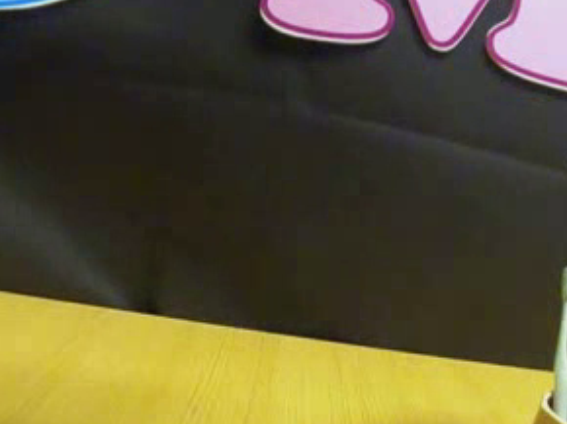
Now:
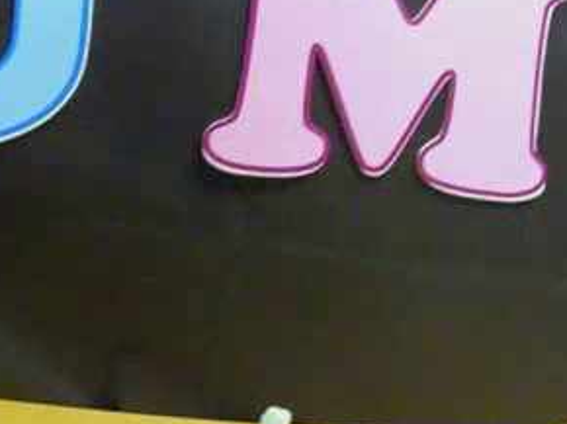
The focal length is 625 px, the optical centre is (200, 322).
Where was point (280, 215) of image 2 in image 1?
[341, 87]
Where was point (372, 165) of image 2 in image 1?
[439, 39]
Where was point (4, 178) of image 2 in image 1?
[55, 43]
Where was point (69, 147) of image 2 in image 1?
[124, 15]
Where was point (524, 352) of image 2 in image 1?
out of view
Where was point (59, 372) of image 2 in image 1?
[97, 264]
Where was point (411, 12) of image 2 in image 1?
out of view
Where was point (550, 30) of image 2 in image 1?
out of view
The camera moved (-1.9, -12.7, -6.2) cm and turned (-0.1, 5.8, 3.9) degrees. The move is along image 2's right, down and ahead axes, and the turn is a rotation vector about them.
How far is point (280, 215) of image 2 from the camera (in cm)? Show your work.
Same point in image 1: (341, 87)
Lens distortion: too large to triangulate
Depth ≈ 58.8 cm
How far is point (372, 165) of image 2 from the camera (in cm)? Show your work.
Same point in image 1: (439, 39)
Lens distortion: too large to triangulate
Depth ≈ 56.1 cm
